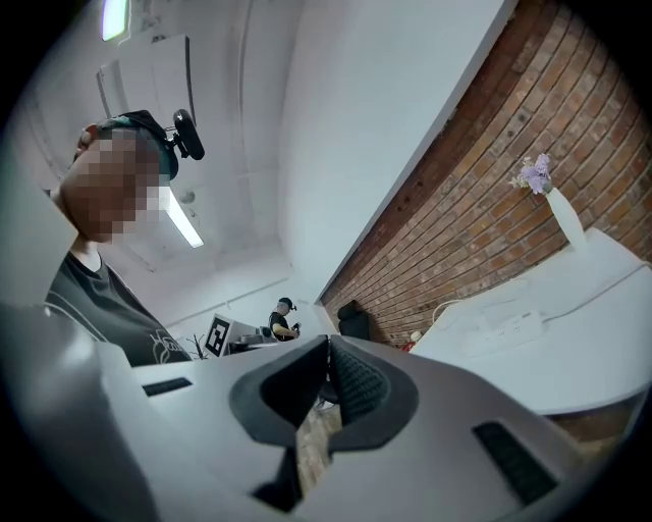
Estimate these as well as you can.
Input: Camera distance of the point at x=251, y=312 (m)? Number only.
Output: 2.550
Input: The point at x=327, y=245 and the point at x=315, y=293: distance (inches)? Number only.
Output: 44.5
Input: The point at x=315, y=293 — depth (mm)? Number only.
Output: 2385
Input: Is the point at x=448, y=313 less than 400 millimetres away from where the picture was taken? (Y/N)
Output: N
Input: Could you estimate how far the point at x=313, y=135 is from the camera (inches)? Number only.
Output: 41.3
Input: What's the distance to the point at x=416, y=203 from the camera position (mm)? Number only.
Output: 747
